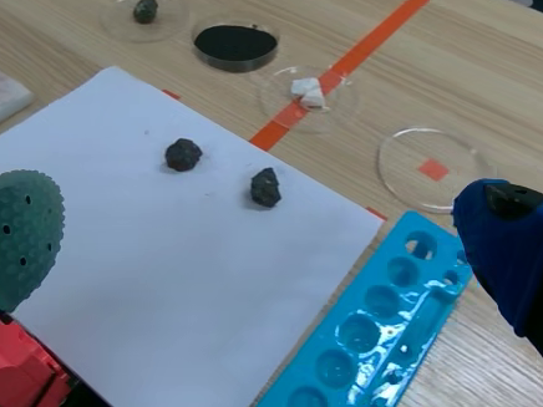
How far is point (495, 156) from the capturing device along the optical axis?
416 millimetres

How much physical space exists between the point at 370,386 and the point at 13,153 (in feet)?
1.10

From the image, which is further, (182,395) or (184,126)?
(184,126)

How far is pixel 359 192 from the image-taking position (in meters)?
0.39

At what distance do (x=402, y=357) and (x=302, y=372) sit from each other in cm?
9.1

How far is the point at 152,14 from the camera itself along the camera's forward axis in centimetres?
51.0

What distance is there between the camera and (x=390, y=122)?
1.433 ft

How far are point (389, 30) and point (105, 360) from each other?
42.7cm

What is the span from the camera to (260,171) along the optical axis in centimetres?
37.9

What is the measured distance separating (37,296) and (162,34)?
297mm

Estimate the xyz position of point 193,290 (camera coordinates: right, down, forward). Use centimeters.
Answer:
(-5.2, 5.9, 33.7)

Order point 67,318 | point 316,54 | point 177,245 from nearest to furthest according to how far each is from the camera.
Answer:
point 67,318 < point 177,245 < point 316,54

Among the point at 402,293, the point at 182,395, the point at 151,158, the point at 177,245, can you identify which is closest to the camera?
the point at 402,293

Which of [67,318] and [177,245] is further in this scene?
[177,245]

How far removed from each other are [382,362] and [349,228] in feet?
0.47

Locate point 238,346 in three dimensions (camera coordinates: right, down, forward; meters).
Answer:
(-0.020, 0.091, 0.315)

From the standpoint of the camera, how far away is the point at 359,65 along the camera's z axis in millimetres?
485

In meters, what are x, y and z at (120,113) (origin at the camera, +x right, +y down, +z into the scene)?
(-0.133, -0.079, 0.436)

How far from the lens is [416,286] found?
0.851ft

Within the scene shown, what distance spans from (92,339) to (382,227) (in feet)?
0.70

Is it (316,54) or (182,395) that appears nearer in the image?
(182,395)

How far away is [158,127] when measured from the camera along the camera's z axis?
426 millimetres

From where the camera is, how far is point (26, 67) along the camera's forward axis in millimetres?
471
